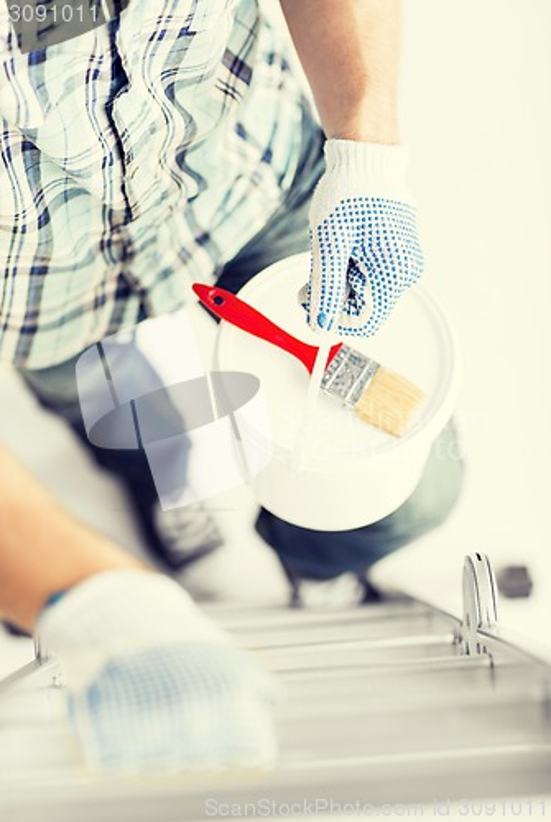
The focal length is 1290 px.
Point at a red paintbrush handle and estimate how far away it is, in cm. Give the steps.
Pixel: (257, 324)
Edge pixels: (193, 286), (328, 364)
Span in pixels = √((328 − 193)² + (364 − 286)²) = 156 px
Actual span ≈ 12.6 cm
Depth = focal length × actual span / span in pixels = 1290 × 12.6 / 156 = 104.2 cm
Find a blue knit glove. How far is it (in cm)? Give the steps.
Pixel: (155, 679)
Edge pixels: (55, 604), (268, 765)
Span in pixels = √((268 − 55)² + (765 − 604)²) = 267 px
Actual span ≈ 15.1 cm
Depth = focal length × actual span / span in pixels = 1290 × 15.1 / 267 = 73.0 cm
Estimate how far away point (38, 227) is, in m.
0.991
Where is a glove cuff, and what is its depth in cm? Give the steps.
Pixel: (120, 620)
Edge pixels: (38, 633), (198, 609)
Span in pixels = √((198 − 38)² + (633 − 609)²) = 162 px
Actual span ≈ 9.3 cm
Depth = focal length × actual span / span in pixels = 1290 × 9.3 / 162 = 74.1 cm
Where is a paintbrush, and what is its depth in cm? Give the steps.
Pixel: (341, 365)
Edge pixels: (193, 286), (412, 413)
Span in pixels = √((412 − 193)² + (413 − 286)²) = 253 px
Actual span ≈ 20.4 cm
Depth = focal length × actual span / span in pixels = 1290 × 20.4 / 253 = 104.0 cm
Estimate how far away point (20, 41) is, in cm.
85.4
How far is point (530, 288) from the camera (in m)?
1.283
